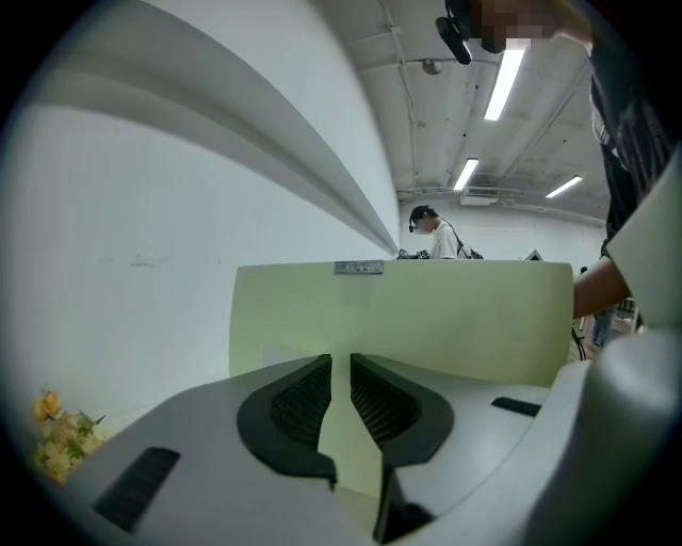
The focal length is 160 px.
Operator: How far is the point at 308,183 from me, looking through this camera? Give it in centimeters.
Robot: 68.2
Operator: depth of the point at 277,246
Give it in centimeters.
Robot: 53.5
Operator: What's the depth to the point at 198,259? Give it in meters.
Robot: 0.299
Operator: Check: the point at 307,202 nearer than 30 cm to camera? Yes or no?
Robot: no
